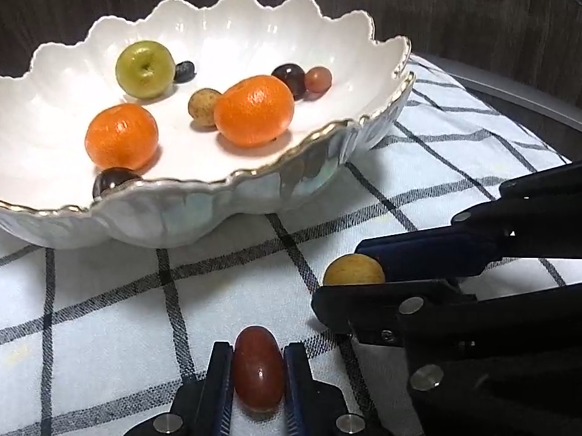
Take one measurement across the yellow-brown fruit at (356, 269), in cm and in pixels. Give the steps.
True size: about 2.1 cm
Edges: (326, 269), (382, 269)
Size in pixels = 382 - 326 = 56 px
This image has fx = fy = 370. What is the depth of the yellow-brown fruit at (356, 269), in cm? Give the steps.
Distance = focal length * true size / size in pixels = 370 * 2.1 / 56 = 13.9 cm
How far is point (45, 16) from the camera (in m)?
0.461
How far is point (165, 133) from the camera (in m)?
0.234
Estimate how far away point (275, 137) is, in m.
0.202
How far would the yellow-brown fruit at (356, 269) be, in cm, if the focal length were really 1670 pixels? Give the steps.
Distance = focal length * true size / size in pixels = 1670 * 2.1 / 56 = 62.6 cm
